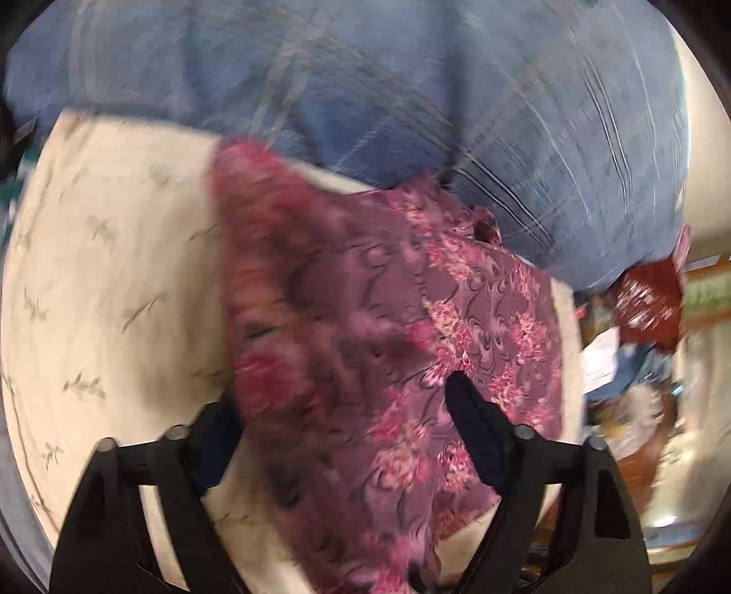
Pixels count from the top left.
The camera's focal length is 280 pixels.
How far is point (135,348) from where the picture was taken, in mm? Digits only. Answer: 112
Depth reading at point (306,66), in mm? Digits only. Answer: 109
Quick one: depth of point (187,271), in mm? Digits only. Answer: 136
